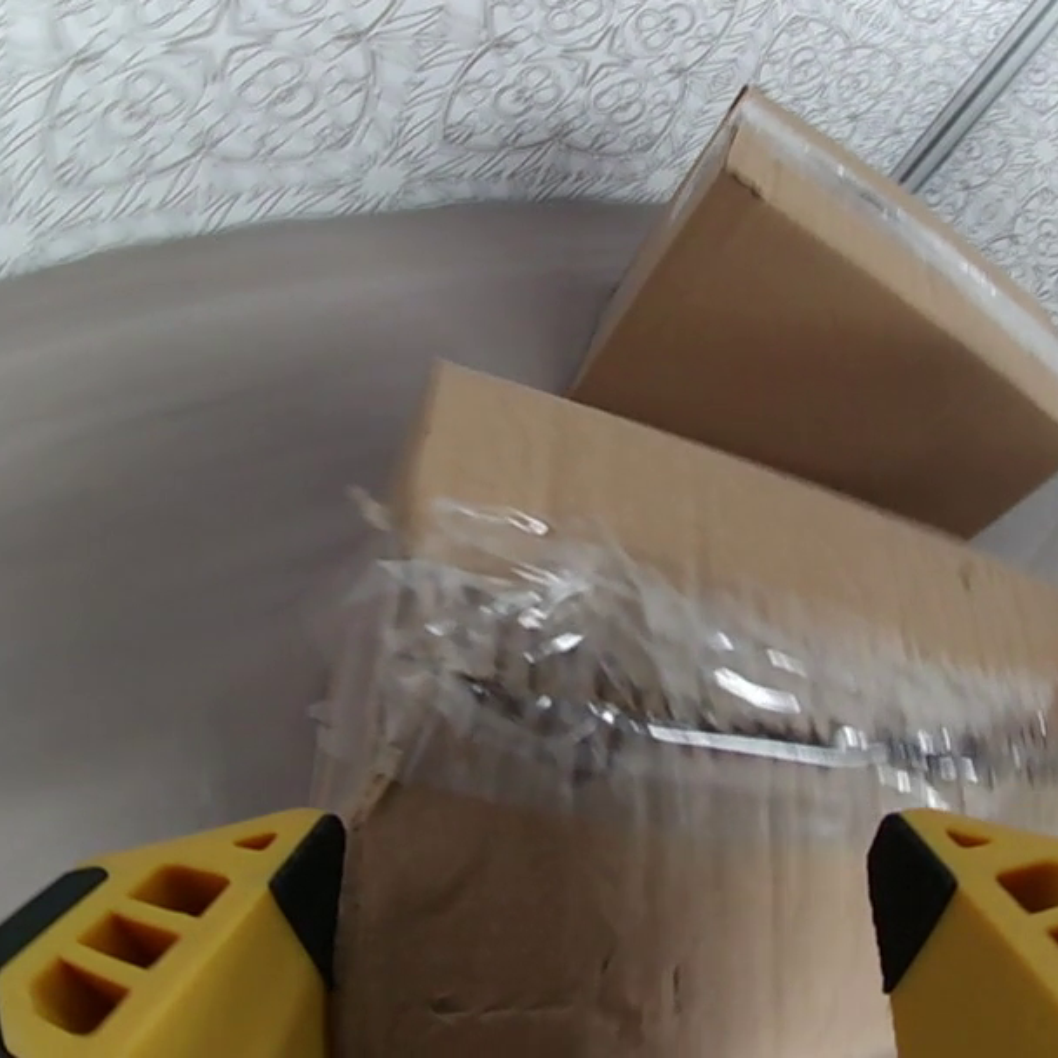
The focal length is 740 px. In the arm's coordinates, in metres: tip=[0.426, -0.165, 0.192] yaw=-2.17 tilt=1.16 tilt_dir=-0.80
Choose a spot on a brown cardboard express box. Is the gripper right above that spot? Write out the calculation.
Brown cardboard express box: pixel (691, 912)
Spot straight below the gripper: (554, 882)
Offset right in the picture ≈ 0.026 m
Offset up in the picture ≈ -0.004 m
Picture right, in the arm's axes = (cos(yaw), sin(yaw)) = (cos(-2.17), sin(-2.17)) = (-0.564, -0.826)
Picture up, in the arm's axes = (-sin(yaw), cos(yaw)) = (0.826, -0.564)
Move = offset right · picture right + offset up · picture up = 0.026 · (-0.564, -0.826) + (-0.004) · (0.826, -0.564) = (-0.018, -0.019) m
New position = tip + move = (0.426, -0.165) + (-0.018, -0.019) = (0.408, -0.184) m
Distance to move = √((-0.018)² + (-0.019)²) = 0.026 m
Lined up (within 0.02 m)? 0.026 ≥ 0.02, so no
